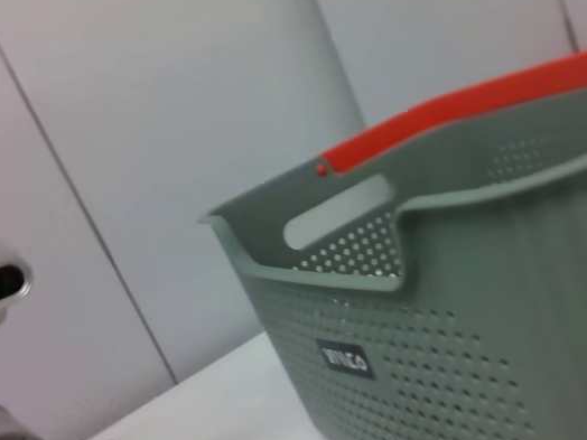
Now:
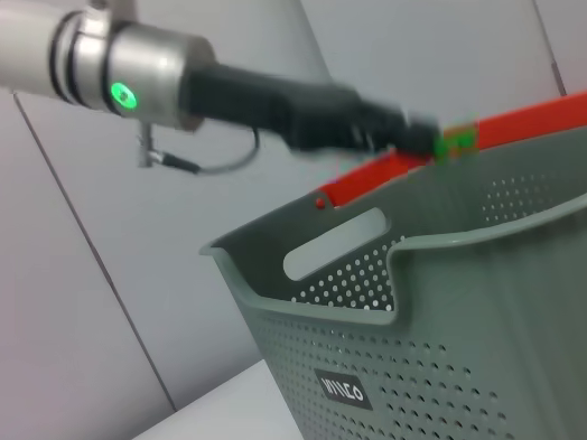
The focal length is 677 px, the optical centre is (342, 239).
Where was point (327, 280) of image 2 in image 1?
[329, 249]
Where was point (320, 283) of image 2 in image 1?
[322, 252]
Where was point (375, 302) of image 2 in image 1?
[379, 271]
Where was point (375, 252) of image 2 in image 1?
[379, 220]
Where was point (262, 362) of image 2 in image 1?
[263, 333]
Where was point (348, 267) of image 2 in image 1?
[351, 235]
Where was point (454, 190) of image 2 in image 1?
[459, 156]
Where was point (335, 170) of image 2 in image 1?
[337, 136]
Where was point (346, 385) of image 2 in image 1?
[349, 355]
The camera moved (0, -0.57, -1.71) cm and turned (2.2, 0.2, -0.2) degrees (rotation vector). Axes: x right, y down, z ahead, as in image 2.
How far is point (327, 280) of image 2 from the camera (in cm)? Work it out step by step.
Same point in image 1: (329, 249)
Lens distortion: small
Corrected for the turn = (329, 249) rotated by (-2.2, -0.2, 0.2) degrees = (327, 275)
Parallax in y = 275 - 280 = -5 px, too small to triangulate
Depth by eye ≈ 59.7 cm
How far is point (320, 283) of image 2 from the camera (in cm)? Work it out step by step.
Same point in image 1: (322, 252)
Lens distortion: small
Corrected for the turn = (322, 252) rotated by (-2.2, -0.2, 0.2) degrees = (320, 278)
Parallax in y = 278 - 283 = -5 px, too small to triangulate
Depth by eye ≈ 59.3 cm
